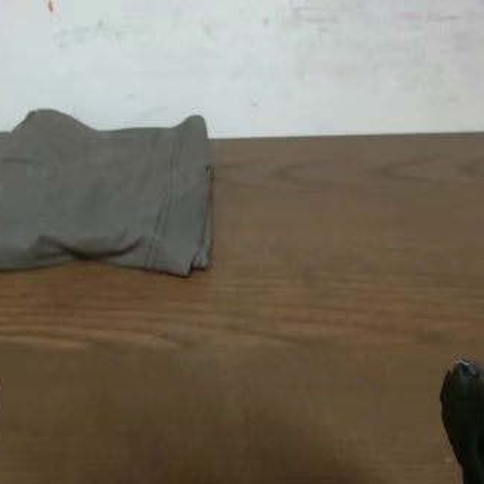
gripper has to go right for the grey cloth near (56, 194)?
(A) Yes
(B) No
B
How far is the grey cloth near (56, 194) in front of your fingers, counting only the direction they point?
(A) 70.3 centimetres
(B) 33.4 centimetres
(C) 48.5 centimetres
B
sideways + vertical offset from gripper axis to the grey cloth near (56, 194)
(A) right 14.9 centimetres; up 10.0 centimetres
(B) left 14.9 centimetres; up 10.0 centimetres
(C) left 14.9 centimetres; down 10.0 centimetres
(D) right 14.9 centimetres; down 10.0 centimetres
C
